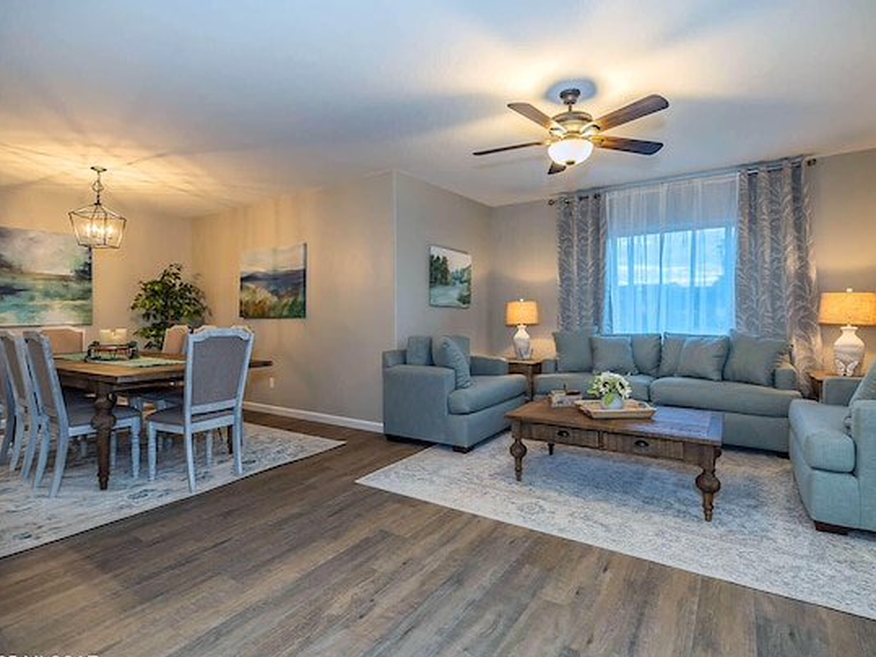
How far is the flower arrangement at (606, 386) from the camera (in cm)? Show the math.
Edge pixels: (586, 391), (632, 391)
Real span ≈ 30.0 cm
Apparent span = 632 - 586 = 46 px
Focal length ≈ 450 px
Depth = focal length × real span / apparent span = 450 × 30.0 / 46 = 293.5 cm
